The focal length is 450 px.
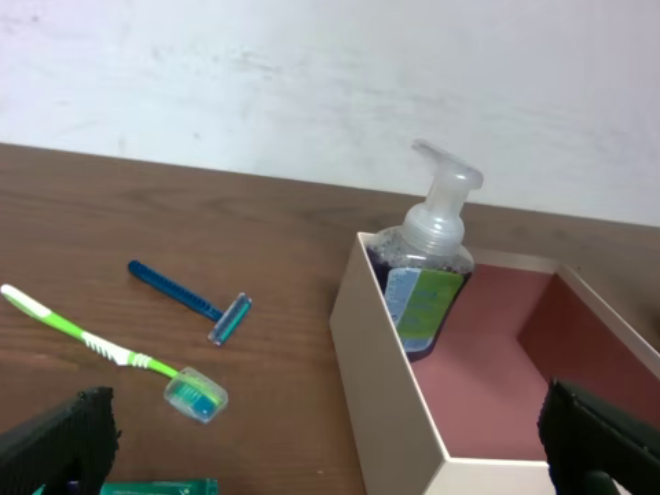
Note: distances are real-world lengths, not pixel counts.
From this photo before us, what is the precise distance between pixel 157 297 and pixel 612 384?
0.36 meters

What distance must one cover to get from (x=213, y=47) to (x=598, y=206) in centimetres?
69.1

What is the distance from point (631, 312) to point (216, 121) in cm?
56.2

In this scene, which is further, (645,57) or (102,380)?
(645,57)

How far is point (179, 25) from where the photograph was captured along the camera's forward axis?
49.6cm

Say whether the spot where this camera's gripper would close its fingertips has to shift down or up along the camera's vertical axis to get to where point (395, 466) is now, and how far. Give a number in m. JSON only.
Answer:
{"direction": "down", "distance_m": 0.082}

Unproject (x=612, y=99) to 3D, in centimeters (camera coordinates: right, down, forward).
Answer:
(42.5, -22.2, 67.6)

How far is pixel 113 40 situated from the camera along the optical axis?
1.607ft

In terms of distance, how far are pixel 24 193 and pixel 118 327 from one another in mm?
229

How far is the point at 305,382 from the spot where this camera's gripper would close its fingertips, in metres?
0.24

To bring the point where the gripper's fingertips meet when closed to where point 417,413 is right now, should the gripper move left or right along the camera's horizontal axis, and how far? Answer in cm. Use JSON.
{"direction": "right", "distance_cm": 4.6}

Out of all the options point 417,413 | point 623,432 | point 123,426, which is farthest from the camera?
point 123,426

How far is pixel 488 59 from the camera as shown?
59.9 cm

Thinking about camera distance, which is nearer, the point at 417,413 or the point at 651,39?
the point at 417,413

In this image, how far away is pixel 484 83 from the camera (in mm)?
616

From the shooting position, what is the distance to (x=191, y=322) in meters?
0.35

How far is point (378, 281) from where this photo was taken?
1.050 ft

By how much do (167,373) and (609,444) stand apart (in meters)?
0.28

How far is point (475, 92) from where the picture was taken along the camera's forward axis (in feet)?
2.04

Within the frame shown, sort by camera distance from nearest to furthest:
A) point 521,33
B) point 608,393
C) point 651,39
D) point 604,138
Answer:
point 608,393 → point 521,33 → point 651,39 → point 604,138

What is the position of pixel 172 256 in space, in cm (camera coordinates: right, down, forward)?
(-15.0, 0.9, 42.1)

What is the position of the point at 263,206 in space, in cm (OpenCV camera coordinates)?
(-8.2, -5.0, 54.8)

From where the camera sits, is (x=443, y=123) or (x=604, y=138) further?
(x=604, y=138)

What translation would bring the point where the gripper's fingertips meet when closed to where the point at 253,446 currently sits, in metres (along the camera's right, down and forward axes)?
(-0.045, 0.090, 0.180)

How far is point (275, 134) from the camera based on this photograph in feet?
1.95

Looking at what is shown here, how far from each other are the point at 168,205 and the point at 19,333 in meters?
0.22

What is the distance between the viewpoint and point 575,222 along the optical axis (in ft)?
2.54
